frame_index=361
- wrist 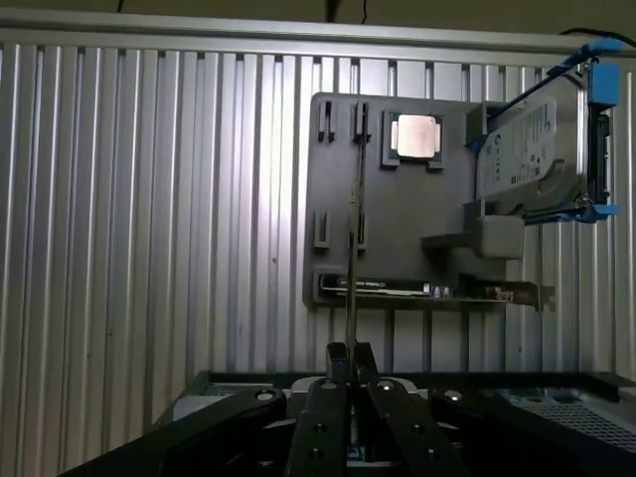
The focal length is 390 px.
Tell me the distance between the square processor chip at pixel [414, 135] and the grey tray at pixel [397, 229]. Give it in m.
It comes to 0.094 meters.

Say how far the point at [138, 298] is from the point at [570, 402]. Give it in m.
I'd say 0.420 meters.

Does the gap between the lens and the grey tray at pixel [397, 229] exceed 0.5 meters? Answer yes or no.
no

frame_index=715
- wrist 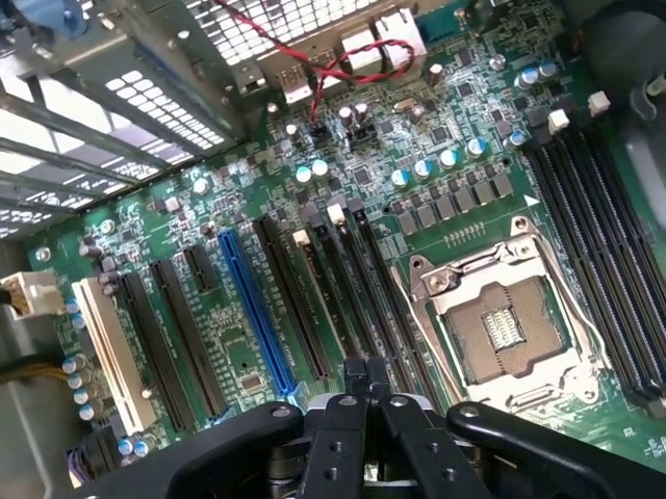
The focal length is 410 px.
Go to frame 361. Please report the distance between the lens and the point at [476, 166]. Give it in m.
I'd estimate 0.403 meters.

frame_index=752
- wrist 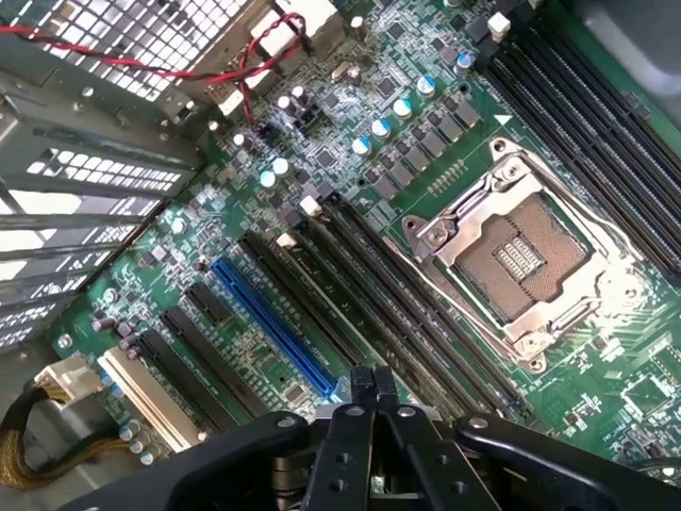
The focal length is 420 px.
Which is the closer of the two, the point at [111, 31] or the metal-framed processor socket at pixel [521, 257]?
That would be the point at [111, 31].

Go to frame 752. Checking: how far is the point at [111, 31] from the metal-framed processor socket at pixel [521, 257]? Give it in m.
0.192 meters or so.

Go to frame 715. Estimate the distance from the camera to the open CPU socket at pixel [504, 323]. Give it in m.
I'd estimate 0.209 meters.

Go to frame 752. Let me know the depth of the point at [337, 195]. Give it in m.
I'd estimate 0.201 meters.

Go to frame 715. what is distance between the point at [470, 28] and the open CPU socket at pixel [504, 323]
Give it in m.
roughly 0.155 meters

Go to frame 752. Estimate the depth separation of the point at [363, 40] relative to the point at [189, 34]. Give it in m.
The gap is 0.039 meters.

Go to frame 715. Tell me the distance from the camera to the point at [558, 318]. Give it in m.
Roughly 0.207 meters from the viewpoint.

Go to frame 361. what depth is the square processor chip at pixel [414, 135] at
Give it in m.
0.387 meters.

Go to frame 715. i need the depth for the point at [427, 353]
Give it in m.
Somewhere near 0.213 meters.

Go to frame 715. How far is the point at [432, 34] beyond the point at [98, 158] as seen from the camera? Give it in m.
Around 0.029 meters, I think.

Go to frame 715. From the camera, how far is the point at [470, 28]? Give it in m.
Looks like 0.212 meters.

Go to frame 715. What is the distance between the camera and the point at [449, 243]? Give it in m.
Maybe 0.213 meters.

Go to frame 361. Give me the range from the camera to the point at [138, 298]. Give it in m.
It's about 0.388 meters away.

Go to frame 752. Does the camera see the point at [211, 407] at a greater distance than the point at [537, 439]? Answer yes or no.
yes

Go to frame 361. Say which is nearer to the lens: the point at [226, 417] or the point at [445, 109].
the point at [226, 417]

